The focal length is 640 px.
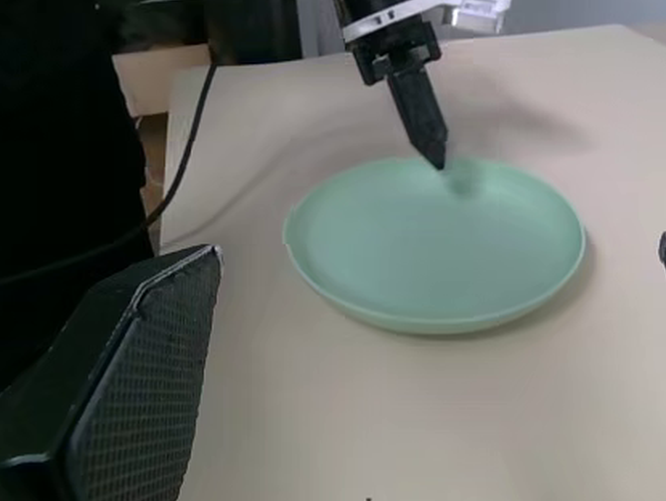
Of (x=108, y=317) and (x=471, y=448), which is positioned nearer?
(x=108, y=317)

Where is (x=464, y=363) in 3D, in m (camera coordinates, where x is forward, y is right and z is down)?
(0.326, 0.068, 0.059)

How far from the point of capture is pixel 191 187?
51.7 cm

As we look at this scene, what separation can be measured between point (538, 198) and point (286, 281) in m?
0.19

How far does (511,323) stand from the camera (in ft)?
1.13

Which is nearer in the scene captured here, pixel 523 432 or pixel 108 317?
pixel 108 317

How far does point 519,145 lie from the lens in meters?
0.51

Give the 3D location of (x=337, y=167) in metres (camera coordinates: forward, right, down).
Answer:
(0.508, 0.004, -0.066)

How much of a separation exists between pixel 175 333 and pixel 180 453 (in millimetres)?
16

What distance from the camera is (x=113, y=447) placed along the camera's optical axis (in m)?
0.07

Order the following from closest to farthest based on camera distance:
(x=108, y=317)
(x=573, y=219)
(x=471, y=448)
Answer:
1. (x=108, y=317)
2. (x=471, y=448)
3. (x=573, y=219)

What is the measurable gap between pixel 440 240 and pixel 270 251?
0.11 m

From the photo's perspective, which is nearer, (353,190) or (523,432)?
(523,432)

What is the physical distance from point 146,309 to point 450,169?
42.9 centimetres

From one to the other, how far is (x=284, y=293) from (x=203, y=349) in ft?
0.95

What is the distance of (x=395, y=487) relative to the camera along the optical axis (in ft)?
0.91

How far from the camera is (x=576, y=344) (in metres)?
0.33

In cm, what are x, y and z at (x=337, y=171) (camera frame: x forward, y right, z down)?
(50.5, 0.4, -6.3)

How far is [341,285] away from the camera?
0.38 m

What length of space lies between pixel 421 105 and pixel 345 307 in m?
0.17

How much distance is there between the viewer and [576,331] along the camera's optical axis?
1.099 feet

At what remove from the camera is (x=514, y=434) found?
0.952ft

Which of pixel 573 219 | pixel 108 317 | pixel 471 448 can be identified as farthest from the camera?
pixel 573 219
